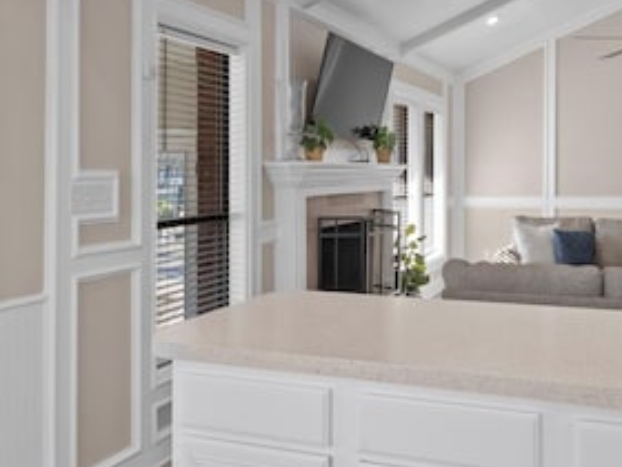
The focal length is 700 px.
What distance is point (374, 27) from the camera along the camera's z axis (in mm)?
5601

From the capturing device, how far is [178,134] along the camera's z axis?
3656mm

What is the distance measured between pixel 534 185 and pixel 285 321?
21.7 ft

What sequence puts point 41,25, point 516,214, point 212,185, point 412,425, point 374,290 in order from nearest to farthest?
1. point 412,425
2. point 41,25
3. point 212,185
4. point 374,290
5. point 516,214

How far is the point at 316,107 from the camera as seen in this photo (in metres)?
4.60

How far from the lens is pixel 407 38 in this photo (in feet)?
20.3

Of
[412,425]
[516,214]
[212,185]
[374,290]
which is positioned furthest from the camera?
[516,214]

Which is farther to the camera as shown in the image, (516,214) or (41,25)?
(516,214)

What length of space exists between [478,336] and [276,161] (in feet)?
8.94

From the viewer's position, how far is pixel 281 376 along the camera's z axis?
1.68 m

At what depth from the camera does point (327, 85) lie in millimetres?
4631

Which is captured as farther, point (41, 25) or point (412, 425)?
point (41, 25)

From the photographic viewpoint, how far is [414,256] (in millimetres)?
6568

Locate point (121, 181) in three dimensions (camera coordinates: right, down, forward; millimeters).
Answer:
(-789, -238, 3171)

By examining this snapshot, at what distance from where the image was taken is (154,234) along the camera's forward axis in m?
3.39

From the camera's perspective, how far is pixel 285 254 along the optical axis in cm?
440

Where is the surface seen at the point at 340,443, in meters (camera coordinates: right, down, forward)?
(0.08, 0.45, 1.63)

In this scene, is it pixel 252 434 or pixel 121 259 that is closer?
pixel 252 434

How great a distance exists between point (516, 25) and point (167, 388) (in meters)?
5.35

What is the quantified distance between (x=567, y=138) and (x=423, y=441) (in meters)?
6.90

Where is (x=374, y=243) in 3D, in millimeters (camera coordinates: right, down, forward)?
(509, 67, 5545)

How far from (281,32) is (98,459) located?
2.43 metres

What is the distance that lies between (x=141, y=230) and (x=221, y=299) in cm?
89
